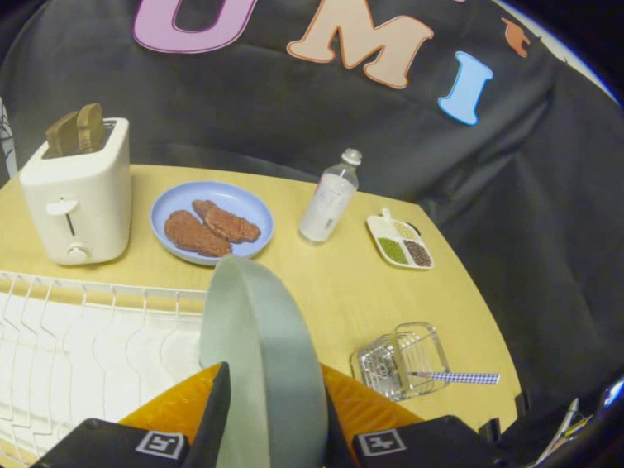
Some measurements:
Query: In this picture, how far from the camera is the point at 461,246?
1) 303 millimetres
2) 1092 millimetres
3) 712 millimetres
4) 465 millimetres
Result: 2
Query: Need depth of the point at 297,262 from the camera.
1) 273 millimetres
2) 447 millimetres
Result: 2
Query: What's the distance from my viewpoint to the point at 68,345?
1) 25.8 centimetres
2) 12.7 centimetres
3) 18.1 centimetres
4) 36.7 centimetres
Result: 3
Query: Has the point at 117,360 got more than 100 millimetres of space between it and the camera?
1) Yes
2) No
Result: 1
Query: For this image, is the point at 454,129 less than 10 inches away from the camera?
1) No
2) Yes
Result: 1
